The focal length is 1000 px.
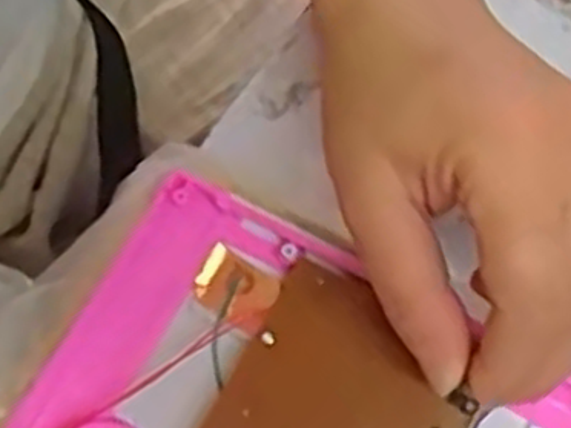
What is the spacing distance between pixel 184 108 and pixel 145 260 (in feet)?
0.427

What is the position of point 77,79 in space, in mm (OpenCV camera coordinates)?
(-88, -58, 458)

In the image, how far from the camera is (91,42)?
45.6cm

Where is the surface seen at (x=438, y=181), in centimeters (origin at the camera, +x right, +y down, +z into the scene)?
(4.0, -0.9, 26.2)

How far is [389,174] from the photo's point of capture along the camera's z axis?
26.6 cm

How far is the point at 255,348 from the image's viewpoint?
32.2cm

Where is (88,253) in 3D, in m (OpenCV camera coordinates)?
(-0.062, 0.013, 0.339)

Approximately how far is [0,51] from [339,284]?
0.187 meters

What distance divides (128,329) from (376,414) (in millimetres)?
85

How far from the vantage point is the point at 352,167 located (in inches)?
10.78

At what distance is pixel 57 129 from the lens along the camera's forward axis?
0.458 meters

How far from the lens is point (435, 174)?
10.17 inches

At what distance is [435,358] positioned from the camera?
0.867 feet

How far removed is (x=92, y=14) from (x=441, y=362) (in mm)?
241

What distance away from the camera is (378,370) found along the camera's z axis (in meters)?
0.316

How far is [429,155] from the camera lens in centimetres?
25.6

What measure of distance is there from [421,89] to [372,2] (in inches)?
1.54

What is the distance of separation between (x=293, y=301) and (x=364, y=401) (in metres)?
0.039
